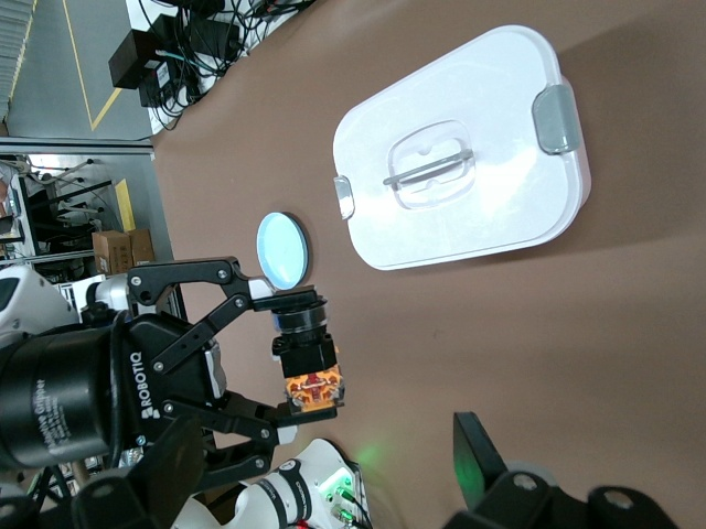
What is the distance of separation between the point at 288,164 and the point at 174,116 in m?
0.559

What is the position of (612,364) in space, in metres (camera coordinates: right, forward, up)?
(0.343, 0.565, -0.131)

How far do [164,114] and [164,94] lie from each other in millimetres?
76

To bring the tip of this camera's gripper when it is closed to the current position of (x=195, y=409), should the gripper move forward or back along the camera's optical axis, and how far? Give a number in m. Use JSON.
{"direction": "forward", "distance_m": 0.067}

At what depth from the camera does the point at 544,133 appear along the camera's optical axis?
42.9 centimetres

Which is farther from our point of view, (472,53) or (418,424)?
(418,424)

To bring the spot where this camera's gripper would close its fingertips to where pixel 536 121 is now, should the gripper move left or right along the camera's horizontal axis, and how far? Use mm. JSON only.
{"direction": "right", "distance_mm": 196}

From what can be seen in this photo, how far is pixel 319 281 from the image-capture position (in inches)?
37.84

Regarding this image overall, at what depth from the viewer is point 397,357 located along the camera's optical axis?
0.833 metres

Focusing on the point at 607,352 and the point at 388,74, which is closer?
the point at 607,352

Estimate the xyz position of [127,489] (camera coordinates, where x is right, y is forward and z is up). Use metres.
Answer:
(-0.057, 0.105, -0.056)

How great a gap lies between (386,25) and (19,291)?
0.690 metres

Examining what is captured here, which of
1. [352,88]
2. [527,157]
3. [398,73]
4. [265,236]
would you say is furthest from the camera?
[265,236]

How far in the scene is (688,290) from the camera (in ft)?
1.624

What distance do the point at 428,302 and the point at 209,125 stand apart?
821 mm

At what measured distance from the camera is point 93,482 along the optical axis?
106mm

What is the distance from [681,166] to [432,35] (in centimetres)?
39.9

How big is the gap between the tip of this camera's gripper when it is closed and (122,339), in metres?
0.131

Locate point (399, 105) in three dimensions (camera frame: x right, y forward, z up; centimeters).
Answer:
(5.7, 54.9, 20.8)

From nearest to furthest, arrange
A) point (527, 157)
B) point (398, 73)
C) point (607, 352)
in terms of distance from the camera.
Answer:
1. point (527, 157)
2. point (607, 352)
3. point (398, 73)

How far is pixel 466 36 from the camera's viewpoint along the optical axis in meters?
0.632

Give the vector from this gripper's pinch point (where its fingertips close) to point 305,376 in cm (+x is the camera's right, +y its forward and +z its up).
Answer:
(-1.6, 6.7, 0.0)

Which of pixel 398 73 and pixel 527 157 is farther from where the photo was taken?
pixel 398 73

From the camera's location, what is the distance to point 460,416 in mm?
142

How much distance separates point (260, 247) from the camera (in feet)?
3.488

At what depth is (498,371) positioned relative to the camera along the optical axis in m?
0.685

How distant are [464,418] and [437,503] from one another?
0.807 meters
